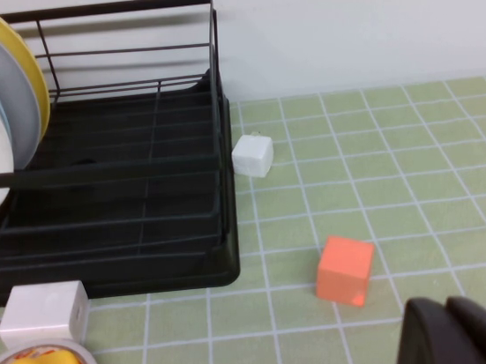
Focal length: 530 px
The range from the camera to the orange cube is 41.3 cm.
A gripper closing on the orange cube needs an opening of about 3.9 cm.
